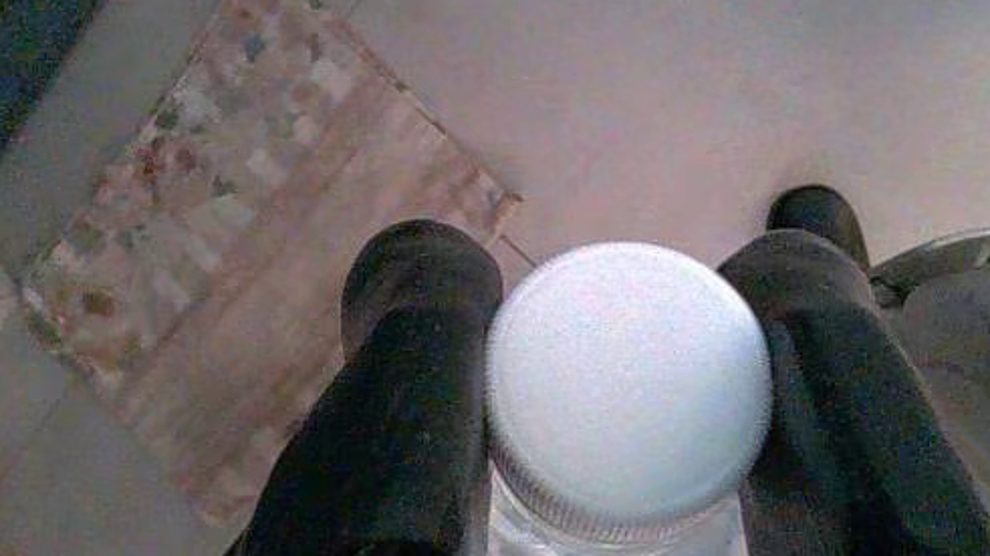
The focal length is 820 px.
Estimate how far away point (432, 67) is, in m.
0.663
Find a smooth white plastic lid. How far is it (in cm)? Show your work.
Location: (628, 363)
Edge pixels: (629, 244), (629, 526)
Size in the image = 526 - 244 = 282 px
Real size ~ 2.8 cm
Distance = focal length * real size / size in the image = 820 * 2.8 / 282 = 8.1 cm
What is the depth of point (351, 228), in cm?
68.7
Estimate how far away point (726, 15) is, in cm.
61.3
